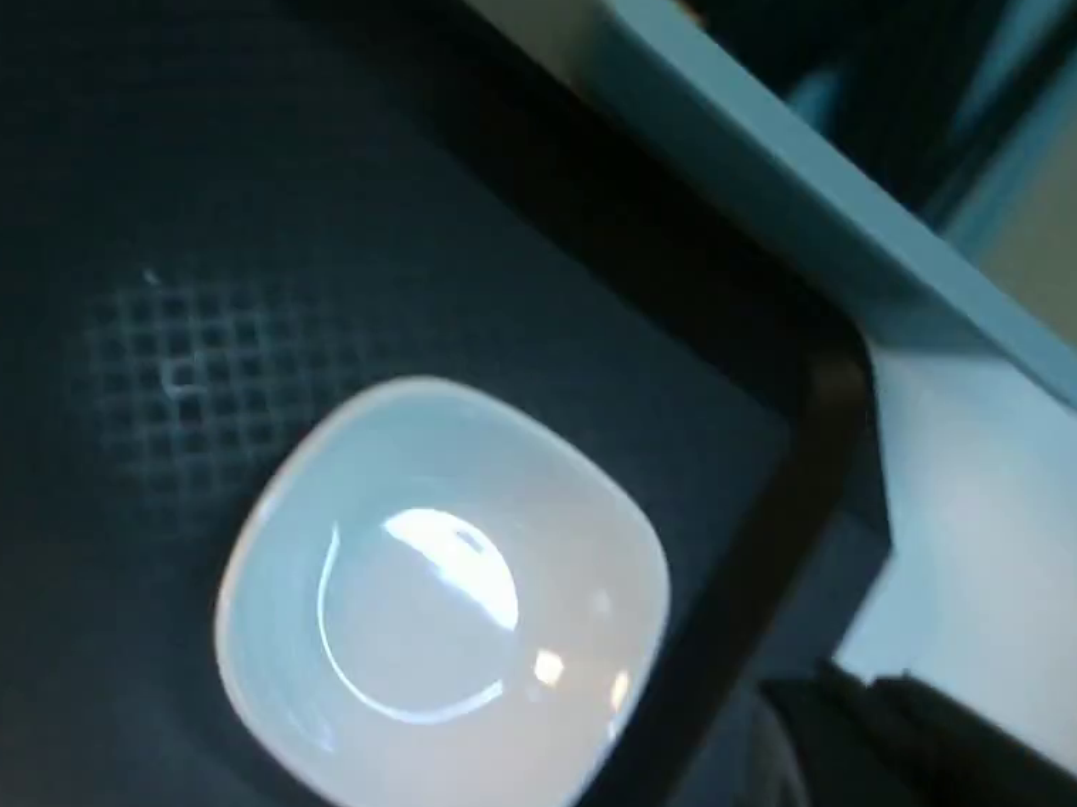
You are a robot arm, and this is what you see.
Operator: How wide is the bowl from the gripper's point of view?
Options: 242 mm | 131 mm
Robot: 131 mm
